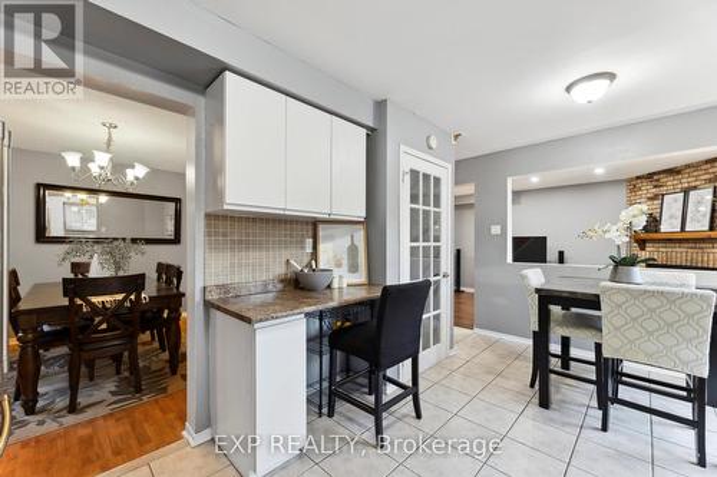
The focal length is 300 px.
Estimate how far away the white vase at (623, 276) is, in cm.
219.7
